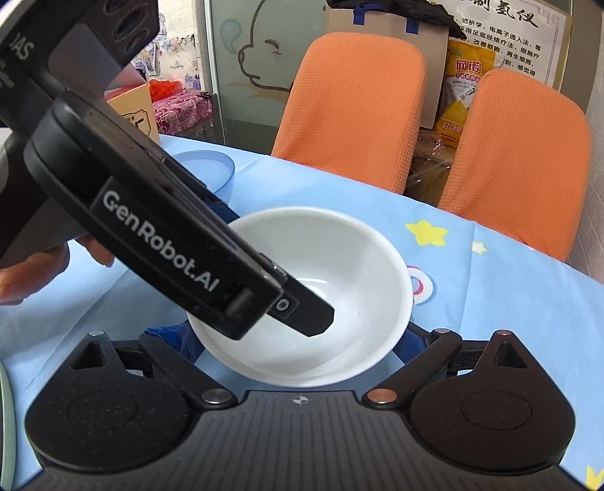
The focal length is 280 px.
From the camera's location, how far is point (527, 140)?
0.475m

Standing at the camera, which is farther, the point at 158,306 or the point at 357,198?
the point at 357,198

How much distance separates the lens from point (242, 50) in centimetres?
124.5

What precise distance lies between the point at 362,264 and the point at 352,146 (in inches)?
23.90

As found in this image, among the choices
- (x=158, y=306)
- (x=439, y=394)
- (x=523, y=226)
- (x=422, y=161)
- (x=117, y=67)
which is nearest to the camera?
(x=439, y=394)

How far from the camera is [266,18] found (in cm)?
106.3

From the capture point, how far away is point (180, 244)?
6.8 cm

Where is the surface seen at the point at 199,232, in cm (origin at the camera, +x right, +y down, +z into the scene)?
(-2.6, -0.4, 6.8)

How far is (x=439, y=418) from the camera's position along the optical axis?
0.045 meters

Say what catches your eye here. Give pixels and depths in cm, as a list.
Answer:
- white bowl (332, 264): 17.1 cm

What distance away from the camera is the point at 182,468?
33mm

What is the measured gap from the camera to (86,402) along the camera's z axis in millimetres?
42

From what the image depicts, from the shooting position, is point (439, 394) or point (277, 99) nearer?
point (439, 394)

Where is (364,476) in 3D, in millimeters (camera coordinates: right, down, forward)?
(10, 38, 34)

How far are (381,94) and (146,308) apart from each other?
2.136 feet

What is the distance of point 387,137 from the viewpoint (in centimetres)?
61.8

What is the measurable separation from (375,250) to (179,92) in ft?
6.388

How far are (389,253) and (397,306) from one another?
33 mm
